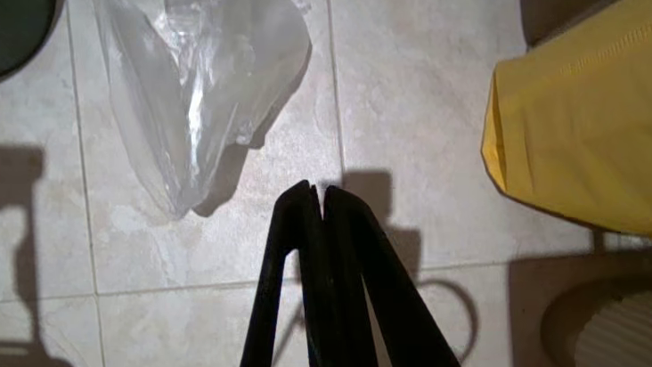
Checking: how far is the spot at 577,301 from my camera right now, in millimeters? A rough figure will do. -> Looking through the camera, the spot at 577,301 is about 628 millimeters away.
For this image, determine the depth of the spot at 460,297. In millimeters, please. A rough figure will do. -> The estimated depth of the spot at 460,297 from the camera is 669 millimeters.
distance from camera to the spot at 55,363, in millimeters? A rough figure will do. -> The distance between the lens and the spot at 55,363 is 657 millimeters.
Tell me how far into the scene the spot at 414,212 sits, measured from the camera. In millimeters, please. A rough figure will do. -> The camera sees the spot at 414,212 at a depth of 668 millimeters.
